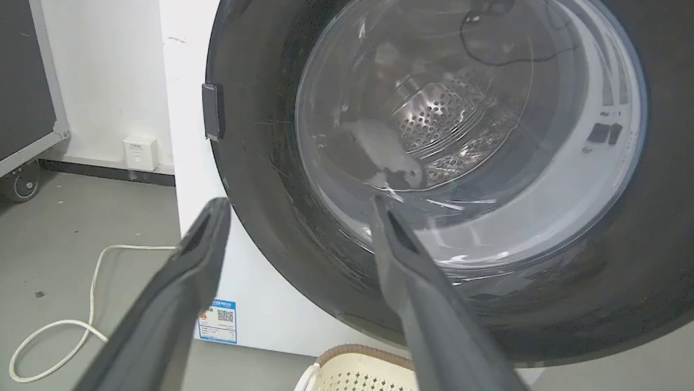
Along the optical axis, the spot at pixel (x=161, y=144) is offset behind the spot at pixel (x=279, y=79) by 63.1 cm.
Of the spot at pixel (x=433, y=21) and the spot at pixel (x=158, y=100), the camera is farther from the spot at pixel (x=158, y=100).
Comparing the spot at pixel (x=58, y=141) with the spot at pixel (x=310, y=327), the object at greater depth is the spot at pixel (x=58, y=141).
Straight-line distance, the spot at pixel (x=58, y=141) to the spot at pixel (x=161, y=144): 31.0 cm.
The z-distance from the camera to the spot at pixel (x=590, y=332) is 37.4 cm.
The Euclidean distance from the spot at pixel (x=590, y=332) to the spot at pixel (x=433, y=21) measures 35.4 cm.
